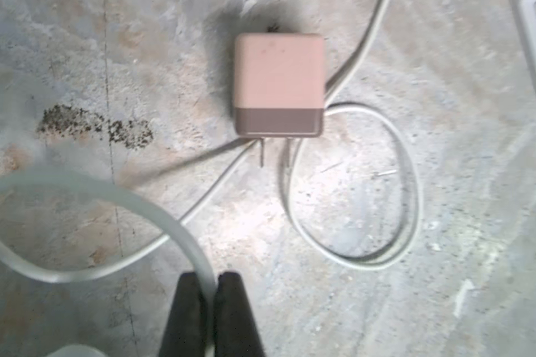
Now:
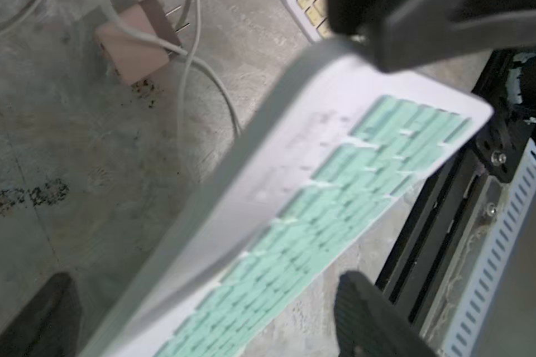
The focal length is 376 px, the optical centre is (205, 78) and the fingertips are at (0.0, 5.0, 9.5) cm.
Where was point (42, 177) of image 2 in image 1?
[128, 111]
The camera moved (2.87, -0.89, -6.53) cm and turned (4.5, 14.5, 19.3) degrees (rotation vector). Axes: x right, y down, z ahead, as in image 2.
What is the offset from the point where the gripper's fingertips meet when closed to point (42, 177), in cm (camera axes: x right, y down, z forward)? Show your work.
Same point in image 1: (128, 111)
Lens distortion: small, but non-square pixels can throw off triangulation
Depth by eye ≈ 24.0 cm
Right of the camera ≈ -10.4 cm
Down from the camera ≈ 5.9 cm
Offset = (right, down, depth) - fingertips = (-10.4, 5.9, 24.0) - (0.0, 5.0, 9.5) = (-10.4, 0.9, 14.5) cm
Would the fingertips close on that exact spot? no
